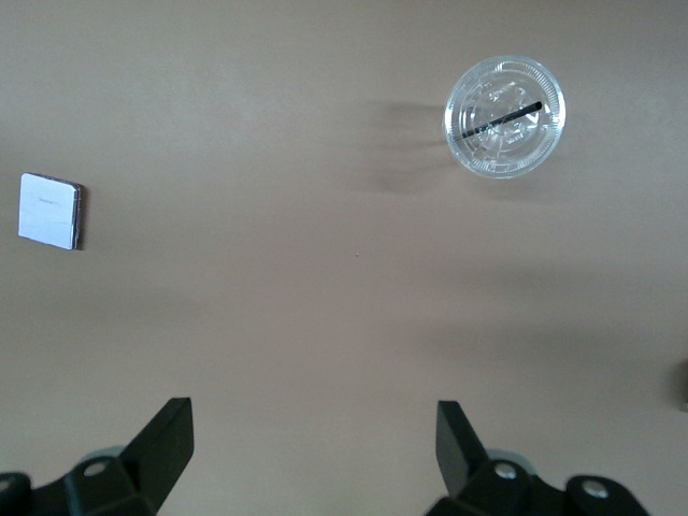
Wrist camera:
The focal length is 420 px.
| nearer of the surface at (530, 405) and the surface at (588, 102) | the surface at (588, 102) |
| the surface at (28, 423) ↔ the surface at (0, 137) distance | 41 cm |
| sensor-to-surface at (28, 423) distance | 62 cm |
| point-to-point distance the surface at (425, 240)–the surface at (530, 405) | 26 cm |
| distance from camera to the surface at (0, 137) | 53 cm |
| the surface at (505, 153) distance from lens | 36 cm |
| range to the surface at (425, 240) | 51 cm |
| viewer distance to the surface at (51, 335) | 58 cm |
